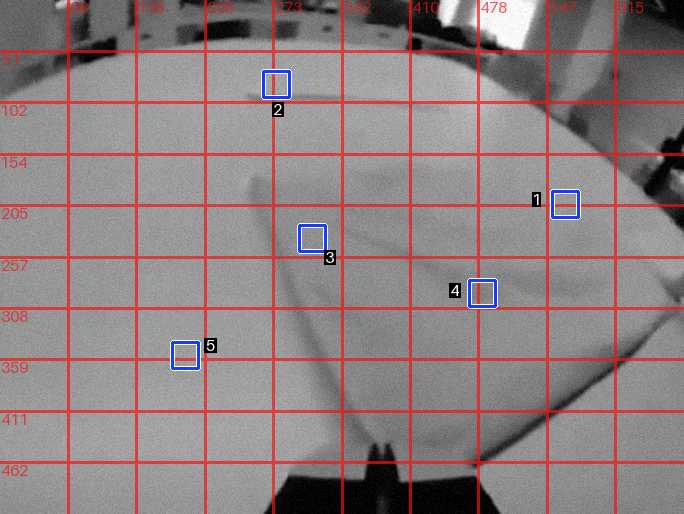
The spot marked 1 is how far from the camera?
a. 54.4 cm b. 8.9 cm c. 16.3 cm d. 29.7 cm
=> d.
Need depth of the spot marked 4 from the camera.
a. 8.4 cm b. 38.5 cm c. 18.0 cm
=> c.
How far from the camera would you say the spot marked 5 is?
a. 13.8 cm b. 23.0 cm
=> a.
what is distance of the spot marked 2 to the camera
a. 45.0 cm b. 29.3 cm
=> a.
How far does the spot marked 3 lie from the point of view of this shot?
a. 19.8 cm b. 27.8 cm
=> a.
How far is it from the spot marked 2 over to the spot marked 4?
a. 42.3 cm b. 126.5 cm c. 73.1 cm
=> a.
